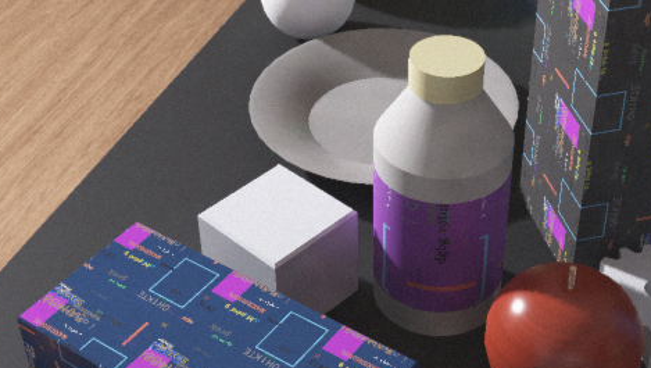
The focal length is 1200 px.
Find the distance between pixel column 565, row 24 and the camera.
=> Maybe 50.8 centimeters.
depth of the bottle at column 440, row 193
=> Looks like 48.2 centimeters.
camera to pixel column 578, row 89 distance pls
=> Close to 50.7 centimeters.
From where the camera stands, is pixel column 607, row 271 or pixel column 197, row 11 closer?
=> Pixel column 607, row 271 is nearer the lens.
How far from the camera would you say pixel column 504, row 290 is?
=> It's 48.7 centimeters away.
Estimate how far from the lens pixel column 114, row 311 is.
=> Its depth is about 43.8 centimeters.
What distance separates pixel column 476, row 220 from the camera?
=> Approximately 49.4 centimeters.
